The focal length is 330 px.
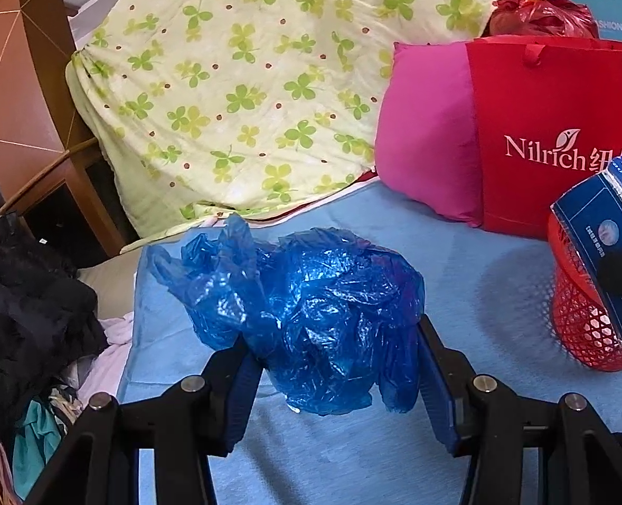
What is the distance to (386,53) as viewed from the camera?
73.1 cm

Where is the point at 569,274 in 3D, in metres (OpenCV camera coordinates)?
(0.234, 0.023, 0.225)

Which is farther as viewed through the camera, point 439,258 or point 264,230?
point 264,230

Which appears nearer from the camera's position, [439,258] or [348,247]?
[348,247]

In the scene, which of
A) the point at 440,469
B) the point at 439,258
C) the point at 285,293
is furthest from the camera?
the point at 439,258

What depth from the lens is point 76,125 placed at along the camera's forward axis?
83.8cm

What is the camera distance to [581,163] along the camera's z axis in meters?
0.30

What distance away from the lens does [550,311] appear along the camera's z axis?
13.35 inches

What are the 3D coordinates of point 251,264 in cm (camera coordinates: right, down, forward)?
(-1.8, 0.4, 9.8)

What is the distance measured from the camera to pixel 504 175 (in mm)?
419

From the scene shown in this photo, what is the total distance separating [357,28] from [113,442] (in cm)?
94.0

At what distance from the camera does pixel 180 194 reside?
1.04 metres

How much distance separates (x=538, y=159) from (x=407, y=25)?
52.4 centimetres

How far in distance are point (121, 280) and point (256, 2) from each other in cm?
94.8

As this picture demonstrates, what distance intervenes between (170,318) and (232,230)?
623 mm

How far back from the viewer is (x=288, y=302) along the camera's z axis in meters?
0.09

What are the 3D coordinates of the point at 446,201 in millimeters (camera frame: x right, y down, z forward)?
(253, -94, 565)

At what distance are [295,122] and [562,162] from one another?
32.01 inches

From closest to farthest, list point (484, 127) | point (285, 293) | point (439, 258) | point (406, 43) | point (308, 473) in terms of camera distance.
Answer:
point (285, 293) < point (308, 473) < point (484, 127) < point (439, 258) < point (406, 43)

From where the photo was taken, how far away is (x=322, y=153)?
95.9 cm

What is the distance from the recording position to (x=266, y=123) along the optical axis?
0.98 meters

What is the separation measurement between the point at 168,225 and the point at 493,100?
1056 mm
